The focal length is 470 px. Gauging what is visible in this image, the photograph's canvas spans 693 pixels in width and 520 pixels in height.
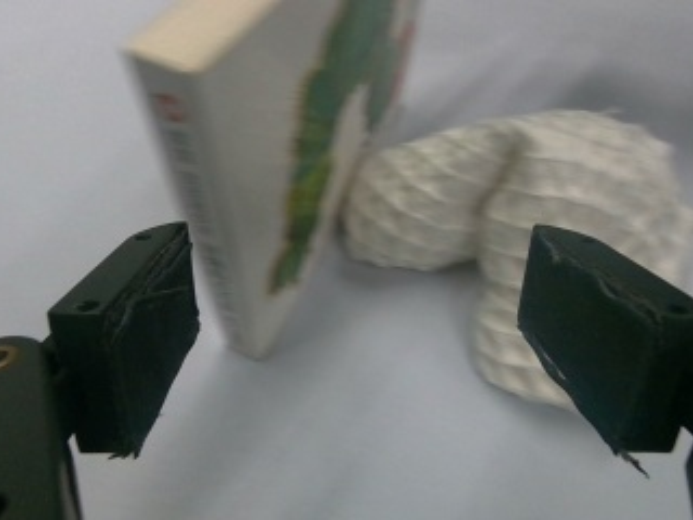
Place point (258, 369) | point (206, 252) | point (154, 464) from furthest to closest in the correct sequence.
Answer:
point (258, 369) → point (154, 464) → point (206, 252)

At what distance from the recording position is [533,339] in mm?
102

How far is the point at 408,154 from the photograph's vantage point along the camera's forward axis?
0.192 metres

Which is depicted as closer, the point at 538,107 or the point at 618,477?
the point at 618,477

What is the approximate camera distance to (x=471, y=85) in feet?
0.972

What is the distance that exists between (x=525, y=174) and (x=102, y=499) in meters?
0.182

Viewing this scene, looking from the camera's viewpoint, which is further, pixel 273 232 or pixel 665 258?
pixel 665 258

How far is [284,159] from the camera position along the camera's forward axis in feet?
0.442

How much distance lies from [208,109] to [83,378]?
0.176ft

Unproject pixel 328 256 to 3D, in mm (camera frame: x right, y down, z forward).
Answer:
(-9, -2, 217)

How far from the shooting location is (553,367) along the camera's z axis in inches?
3.79

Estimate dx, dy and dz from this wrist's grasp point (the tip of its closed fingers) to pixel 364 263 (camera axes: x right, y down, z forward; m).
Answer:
(0.002, -0.001, 0.104)

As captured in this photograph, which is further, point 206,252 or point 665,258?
point 665,258

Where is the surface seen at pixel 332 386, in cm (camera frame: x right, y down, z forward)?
(-0.6, 5.0, 18.4)

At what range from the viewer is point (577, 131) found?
0.169 meters

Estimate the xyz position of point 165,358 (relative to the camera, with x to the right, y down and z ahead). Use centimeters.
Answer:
(-3.4, 1.8, 8.7)

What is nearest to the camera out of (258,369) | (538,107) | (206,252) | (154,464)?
(206,252)

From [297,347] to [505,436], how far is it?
0.087 metres

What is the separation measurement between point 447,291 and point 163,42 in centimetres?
16.0

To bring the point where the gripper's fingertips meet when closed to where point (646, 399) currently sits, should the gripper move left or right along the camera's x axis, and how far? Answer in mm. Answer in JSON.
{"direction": "right", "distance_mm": 42}

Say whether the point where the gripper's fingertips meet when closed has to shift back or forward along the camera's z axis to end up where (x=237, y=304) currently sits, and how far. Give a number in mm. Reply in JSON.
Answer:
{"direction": "forward", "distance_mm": 36}

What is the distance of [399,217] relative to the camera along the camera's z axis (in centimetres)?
19.3

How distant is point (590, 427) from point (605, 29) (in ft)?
0.990

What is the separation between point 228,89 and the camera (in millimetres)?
95

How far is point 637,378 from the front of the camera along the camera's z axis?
7.6 centimetres

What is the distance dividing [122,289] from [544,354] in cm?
8.2

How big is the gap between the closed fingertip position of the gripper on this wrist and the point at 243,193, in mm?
37
